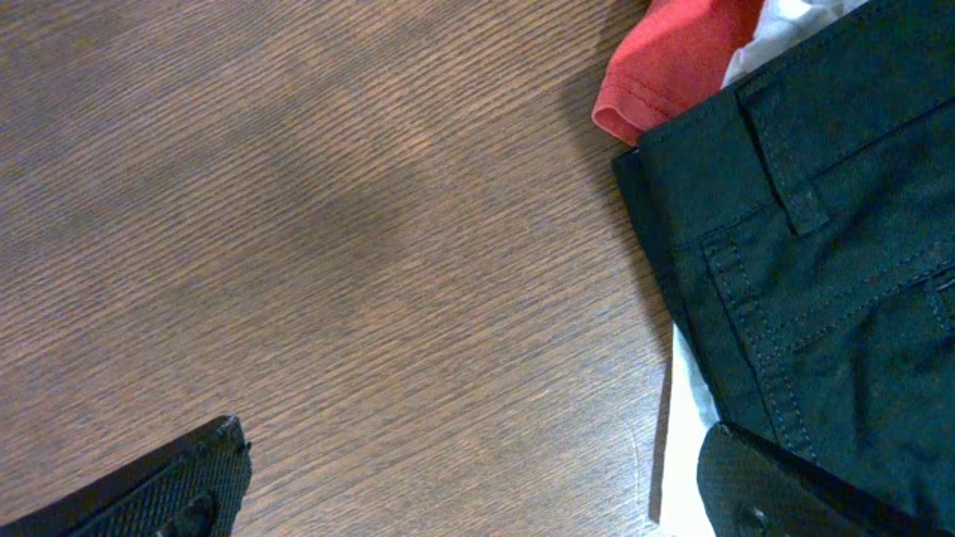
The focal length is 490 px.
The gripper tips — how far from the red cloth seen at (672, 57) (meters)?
about 0.159 meters
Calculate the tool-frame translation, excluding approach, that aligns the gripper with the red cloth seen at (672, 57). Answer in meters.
0.073 meters to the right / 0.068 meters up
